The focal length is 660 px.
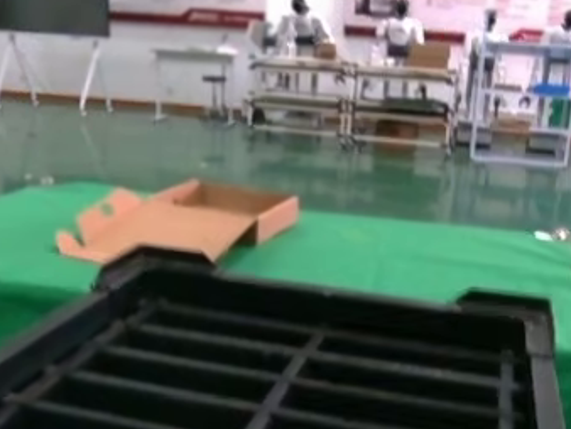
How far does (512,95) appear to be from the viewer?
5120 mm

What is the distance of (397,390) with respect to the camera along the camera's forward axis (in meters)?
0.42

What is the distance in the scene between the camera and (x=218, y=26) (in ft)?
20.34

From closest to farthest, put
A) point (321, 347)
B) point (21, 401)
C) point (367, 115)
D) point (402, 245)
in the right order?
1. point (21, 401)
2. point (321, 347)
3. point (402, 245)
4. point (367, 115)

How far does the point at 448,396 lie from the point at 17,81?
7131mm

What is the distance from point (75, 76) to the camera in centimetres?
663.8

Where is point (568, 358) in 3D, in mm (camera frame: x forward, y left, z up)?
(835, -373, -190)

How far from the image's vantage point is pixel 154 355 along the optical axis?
453 millimetres

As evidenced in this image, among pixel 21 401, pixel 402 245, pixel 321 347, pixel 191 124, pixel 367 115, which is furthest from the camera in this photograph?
pixel 191 124

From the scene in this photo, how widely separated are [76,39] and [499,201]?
4499 mm

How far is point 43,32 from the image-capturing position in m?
6.56

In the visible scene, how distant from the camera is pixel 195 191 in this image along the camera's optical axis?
4.738 ft

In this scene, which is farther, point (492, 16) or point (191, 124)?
point (191, 124)

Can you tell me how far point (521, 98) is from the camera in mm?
5122

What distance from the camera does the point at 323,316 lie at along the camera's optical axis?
50.4cm

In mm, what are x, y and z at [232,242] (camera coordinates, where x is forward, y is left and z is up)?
(1123, 88, -48)

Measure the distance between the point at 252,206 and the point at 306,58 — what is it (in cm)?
415.0

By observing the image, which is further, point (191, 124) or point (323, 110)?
point (191, 124)

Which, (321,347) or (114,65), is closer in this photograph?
(321,347)

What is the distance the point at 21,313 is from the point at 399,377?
0.73 m

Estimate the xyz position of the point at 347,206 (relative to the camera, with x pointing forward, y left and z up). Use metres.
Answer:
(3.693, -0.347, 0.039)

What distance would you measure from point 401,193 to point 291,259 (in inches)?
116.98

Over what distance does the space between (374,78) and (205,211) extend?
4337mm
